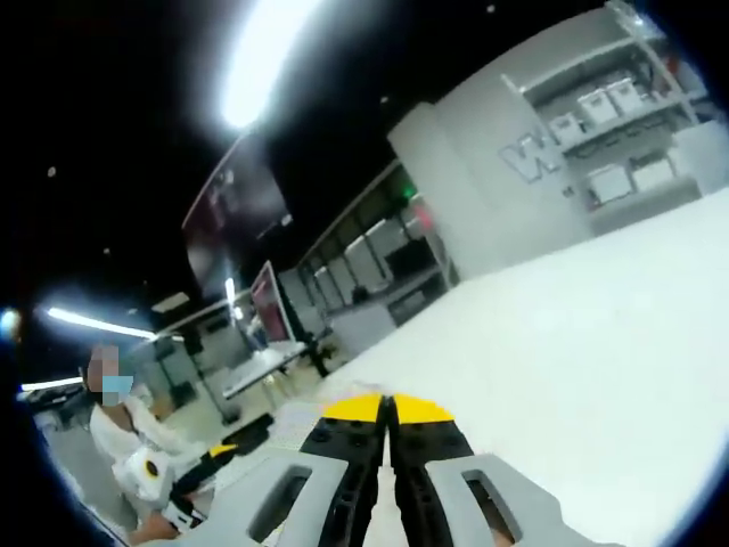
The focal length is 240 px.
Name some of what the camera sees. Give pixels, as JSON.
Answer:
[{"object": "person", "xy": [120, 427]}]

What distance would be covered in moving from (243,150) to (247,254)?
31.7 centimetres

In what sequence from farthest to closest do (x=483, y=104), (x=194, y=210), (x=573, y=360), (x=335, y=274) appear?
1. (x=335, y=274)
2. (x=483, y=104)
3. (x=194, y=210)
4. (x=573, y=360)

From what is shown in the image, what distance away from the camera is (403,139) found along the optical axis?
2.677 m

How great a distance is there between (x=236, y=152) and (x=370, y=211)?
379.5cm

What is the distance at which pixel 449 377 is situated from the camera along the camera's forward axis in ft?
1.280

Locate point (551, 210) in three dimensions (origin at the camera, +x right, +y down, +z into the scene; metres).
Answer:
(1.805, -0.784, 2.004)

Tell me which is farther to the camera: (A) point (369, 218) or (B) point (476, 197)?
(A) point (369, 218)

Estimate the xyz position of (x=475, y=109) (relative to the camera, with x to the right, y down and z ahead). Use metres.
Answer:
(1.090, -2.025, 2.103)

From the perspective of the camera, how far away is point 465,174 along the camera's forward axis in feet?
7.724

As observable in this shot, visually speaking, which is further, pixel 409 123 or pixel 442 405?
pixel 409 123

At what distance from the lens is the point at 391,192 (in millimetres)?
3831

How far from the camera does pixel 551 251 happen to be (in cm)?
215.1

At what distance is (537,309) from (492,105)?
271.0 centimetres

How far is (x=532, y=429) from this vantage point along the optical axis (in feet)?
0.610

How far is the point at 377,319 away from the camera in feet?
7.925

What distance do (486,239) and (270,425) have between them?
259.7 cm

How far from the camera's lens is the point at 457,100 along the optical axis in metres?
2.181
